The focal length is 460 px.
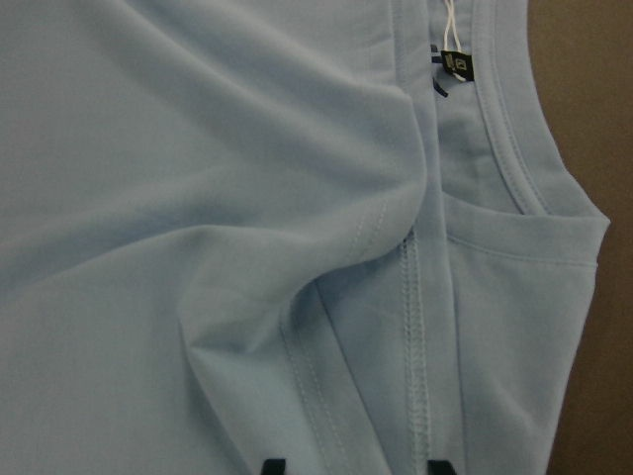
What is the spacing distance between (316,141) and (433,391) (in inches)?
4.69

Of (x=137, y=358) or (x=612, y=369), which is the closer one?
(x=612, y=369)

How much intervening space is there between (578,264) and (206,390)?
0.149 meters

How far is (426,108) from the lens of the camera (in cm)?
20.8

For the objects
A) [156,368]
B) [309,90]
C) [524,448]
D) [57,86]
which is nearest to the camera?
[524,448]

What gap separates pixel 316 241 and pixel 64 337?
0.124 metres

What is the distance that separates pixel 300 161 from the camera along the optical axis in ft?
0.694

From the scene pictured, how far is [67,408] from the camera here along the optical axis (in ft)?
0.639

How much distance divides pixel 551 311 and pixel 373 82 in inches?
5.02

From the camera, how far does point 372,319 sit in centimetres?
17.9

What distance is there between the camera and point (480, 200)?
188 mm

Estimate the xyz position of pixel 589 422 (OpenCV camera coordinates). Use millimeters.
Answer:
(92, 63, 154)

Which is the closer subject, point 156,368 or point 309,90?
point 156,368

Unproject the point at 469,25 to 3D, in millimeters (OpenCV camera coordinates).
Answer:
(73, -102, 220)

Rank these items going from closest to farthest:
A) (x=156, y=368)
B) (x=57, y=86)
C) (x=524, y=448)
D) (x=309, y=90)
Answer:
(x=524, y=448)
(x=156, y=368)
(x=309, y=90)
(x=57, y=86)

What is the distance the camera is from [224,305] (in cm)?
18.5

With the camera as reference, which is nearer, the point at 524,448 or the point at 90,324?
the point at 524,448

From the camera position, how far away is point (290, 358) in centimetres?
18.1

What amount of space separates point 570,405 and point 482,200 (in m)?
0.082

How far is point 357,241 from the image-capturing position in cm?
18.9

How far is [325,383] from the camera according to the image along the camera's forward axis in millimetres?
175

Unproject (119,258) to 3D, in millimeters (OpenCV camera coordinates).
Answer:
(-94, 11, 215)

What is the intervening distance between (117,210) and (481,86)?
0.182 meters
